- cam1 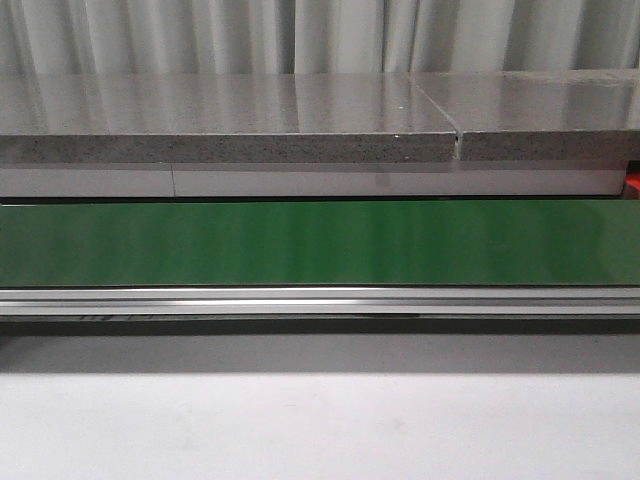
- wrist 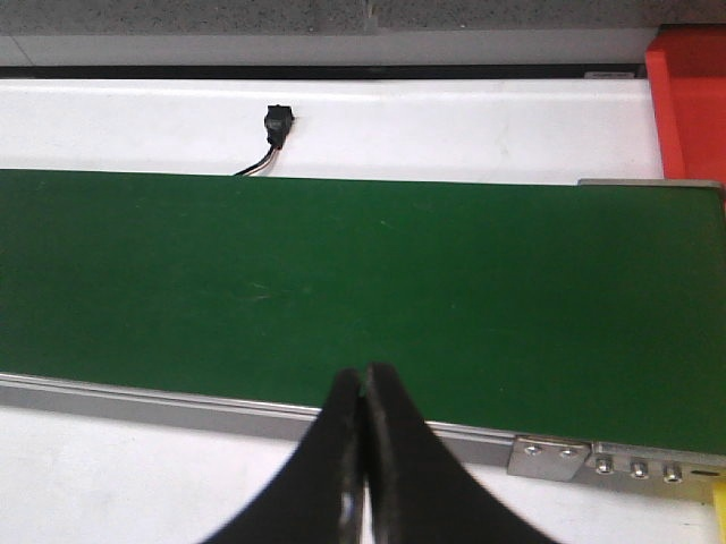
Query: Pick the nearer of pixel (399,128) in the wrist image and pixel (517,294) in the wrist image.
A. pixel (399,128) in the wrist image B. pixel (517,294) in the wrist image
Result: B
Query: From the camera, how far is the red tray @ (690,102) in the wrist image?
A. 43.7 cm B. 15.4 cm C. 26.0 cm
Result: A
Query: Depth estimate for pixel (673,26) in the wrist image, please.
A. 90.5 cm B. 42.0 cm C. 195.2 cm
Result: B
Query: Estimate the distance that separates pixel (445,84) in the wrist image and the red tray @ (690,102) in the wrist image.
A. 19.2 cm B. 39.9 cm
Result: A
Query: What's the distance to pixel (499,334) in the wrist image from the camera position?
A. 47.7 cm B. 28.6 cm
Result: B
